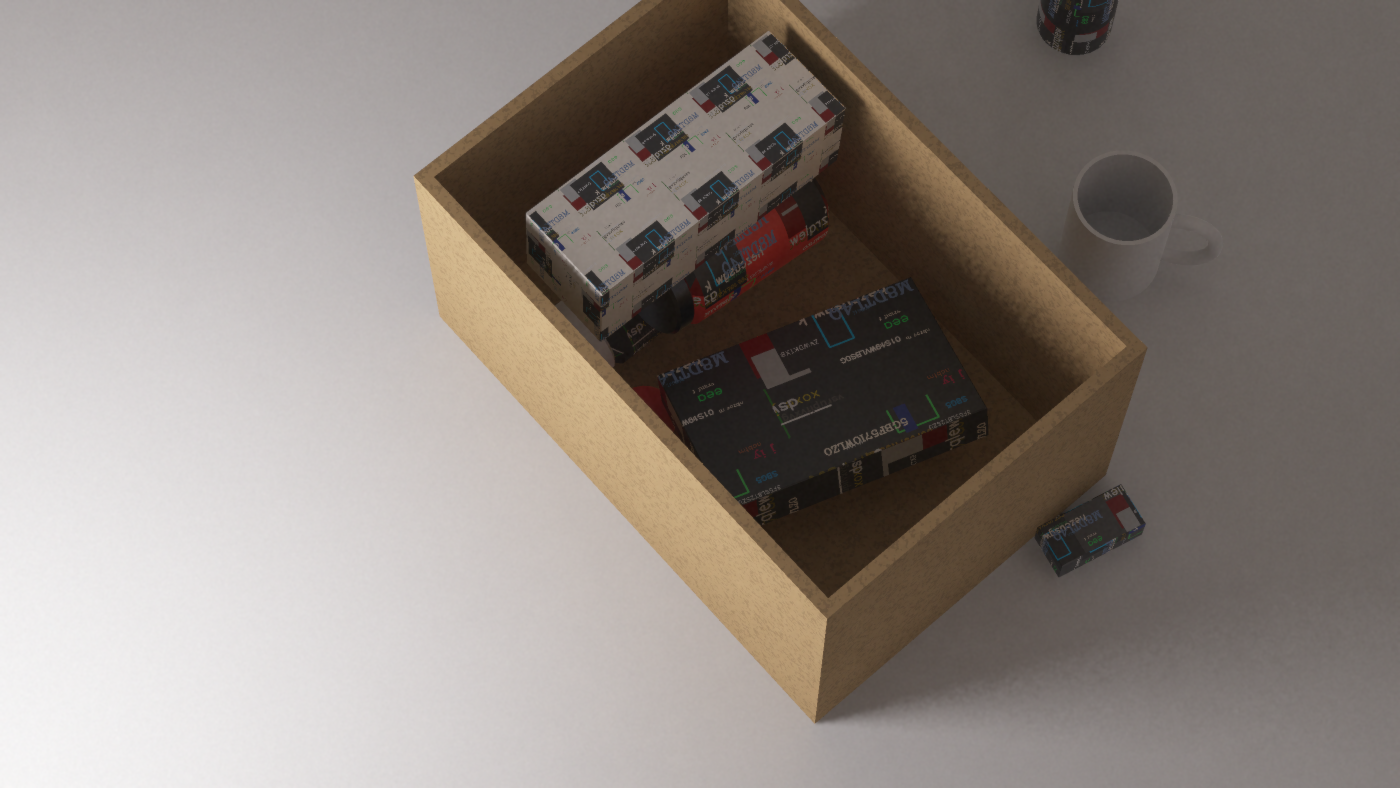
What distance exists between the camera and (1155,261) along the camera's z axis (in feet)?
7.204

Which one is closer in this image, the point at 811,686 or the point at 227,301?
the point at 811,686

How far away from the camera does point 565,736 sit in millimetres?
2118

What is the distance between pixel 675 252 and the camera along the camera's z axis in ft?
6.682

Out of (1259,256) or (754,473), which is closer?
(754,473)

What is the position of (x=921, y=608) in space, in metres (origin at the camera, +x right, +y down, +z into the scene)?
(0.140, 0.136, 2.086)

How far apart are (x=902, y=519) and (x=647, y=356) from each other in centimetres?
20.5

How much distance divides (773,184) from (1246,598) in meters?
0.418

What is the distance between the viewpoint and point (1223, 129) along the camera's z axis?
7.479ft

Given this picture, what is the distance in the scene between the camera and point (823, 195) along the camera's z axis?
2.143m

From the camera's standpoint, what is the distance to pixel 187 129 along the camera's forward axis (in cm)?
228.0

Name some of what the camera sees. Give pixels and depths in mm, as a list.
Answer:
- box (684, 185): 2033 mm

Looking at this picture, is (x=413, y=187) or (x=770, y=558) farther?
(x=413, y=187)

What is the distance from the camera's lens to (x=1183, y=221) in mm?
2164

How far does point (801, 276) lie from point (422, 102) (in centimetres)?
29.4

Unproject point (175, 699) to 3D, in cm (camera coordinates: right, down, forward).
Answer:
(-33.9, 19.8, 212.7)

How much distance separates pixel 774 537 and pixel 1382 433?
0.413m

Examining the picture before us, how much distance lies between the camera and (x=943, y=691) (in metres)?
2.129
